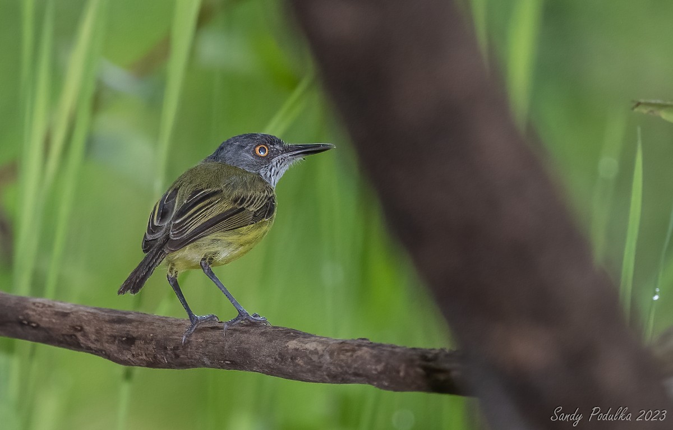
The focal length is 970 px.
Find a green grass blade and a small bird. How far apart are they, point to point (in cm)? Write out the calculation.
Green grass blade: pixel (632, 232), depth ≈ 34.2 cm
Small bird: pixel (216, 216), depth ≈ 37.3 cm
Difference in the image plane ≈ 15.1 cm
Depth difference = 37.3 - 34.2 = 3.1 cm
Straight-line distance = √(difference in the image plane² + depth difference²) = √(15.1² + 3.1²) = 15.4 cm
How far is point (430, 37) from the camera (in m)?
0.202
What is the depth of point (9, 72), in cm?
40.8
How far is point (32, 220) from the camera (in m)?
0.396
